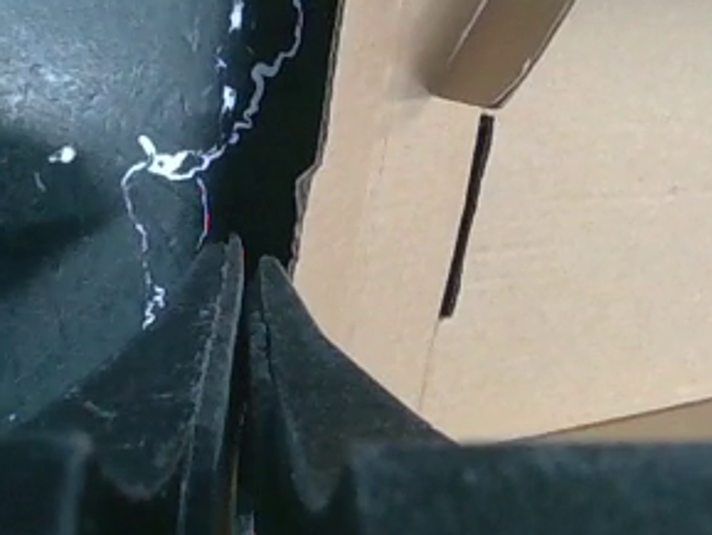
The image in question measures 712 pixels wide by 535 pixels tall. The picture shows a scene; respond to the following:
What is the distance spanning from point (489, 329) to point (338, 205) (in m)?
0.063

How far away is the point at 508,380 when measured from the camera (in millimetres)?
247

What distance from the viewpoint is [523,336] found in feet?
0.798

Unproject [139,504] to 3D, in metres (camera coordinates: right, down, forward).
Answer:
(-0.010, 0.010, 0.043)

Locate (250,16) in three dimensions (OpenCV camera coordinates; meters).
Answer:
(-0.018, -0.044, 0.164)

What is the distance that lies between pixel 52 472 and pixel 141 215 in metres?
0.132

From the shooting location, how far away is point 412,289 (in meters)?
0.213

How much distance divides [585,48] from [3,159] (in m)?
0.128

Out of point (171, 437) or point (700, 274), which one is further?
point (700, 274)

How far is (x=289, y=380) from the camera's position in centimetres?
9.4

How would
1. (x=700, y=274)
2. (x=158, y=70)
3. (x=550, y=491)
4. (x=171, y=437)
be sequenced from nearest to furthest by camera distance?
(x=550, y=491), (x=171, y=437), (x=158, y=70), (x=700, y=274)

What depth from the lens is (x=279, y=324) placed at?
0.111 m

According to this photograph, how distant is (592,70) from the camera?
21.6 cm

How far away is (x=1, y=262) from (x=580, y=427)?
6.99 inches

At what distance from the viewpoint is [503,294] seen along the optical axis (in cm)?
23.2

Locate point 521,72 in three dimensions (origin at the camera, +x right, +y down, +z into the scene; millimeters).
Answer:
(29, -35, 174)

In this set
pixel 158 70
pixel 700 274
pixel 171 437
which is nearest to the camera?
pixel 171 437

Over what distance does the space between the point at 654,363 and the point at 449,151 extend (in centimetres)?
11.2

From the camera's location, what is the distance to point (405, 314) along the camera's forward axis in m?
0.215

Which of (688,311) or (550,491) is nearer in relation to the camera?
(550,491)

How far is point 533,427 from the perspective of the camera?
0.262 meters

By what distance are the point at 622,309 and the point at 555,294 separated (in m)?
0.028
